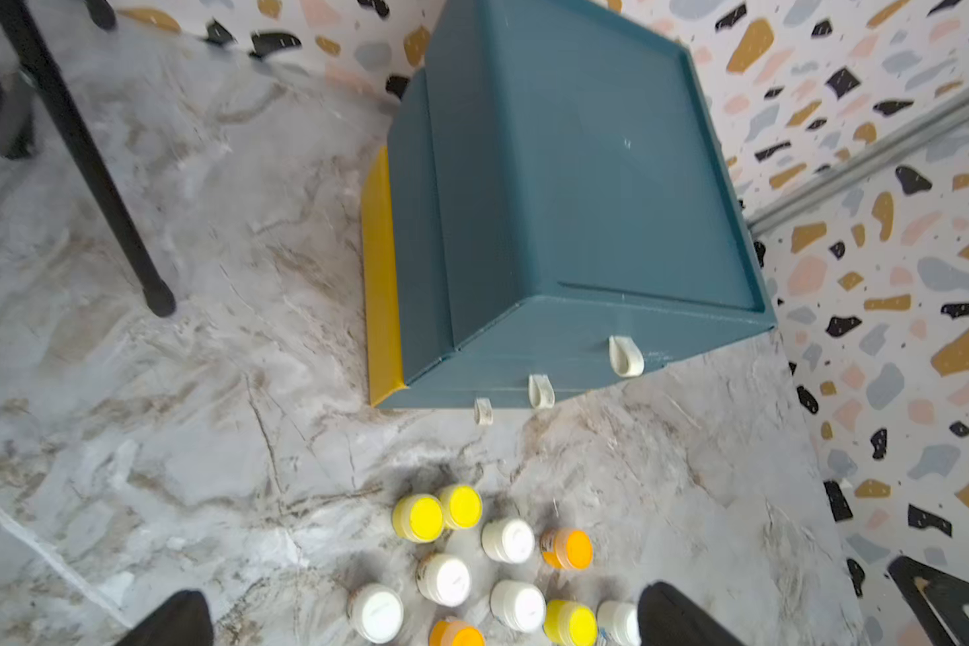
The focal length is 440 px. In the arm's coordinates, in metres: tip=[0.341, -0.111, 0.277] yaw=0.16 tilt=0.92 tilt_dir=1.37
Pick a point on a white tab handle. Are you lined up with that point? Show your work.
White tab handle: at (624, 356)
Spot straight below the gripper: (268, 563)
Gap right in the picture ≈ 0.156 m
Gap up in the picture ≈ 0.103 m
Picture right, in the arm's axes = (cos(yaw), sin(yaw)) = (cos(0.16), sin(0.16)) = (0.987, 0.159)
Picture up, in the arm's axes = (-sin(yaw), cos(yaw)) = (-0.159, 0.987)
Move = gap right × picture right + gap up × picture up = 0.156 × (0.987, 0.159) + 0.103 × (-0.159, 0.987) = (0.138, 0.126) m
Goal = tip + move = (0.341, -0.111) + (0.138, 0.126) = (0.479, 0.015) m
Length of the move = √(0.138² + 0.126²) = 0.187 m
Lined up (within 0.02 m)? 0.187 ≥ 0.02, so no
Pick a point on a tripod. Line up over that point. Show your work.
Tripod: at (70, 123)
Spot straight below the gripper: (268, 563)
Gap right in the picture ≈ -0.135 m
Gap up in the picture ≈ 0.198 m
Picture right, in the arm's axes = (cos(yaw), sin(yaw)) = (cos(0.16), sin(0.16)) = (0.987, 0.159)
Picture up, in the arm's axes = (-sin(yaw), cos(yaw)) = (-0.159, 0.987)
Move = gap right × picture right + gap up × picture up = -0.135 × (0.987, 0.159) + 0.198 × (-0.159, 0.987) = (-0.165, 0.174) m
Goal = tip + move = (0.341, -0.111) + (-0.165, 0.174) = (0.176, 0.063) m
Length of the move = √((-0.165)² + 0.174²) = 0.240 m
Lined up before moving (within 0.02 m)? 0.240 ≥ 0.02, so no
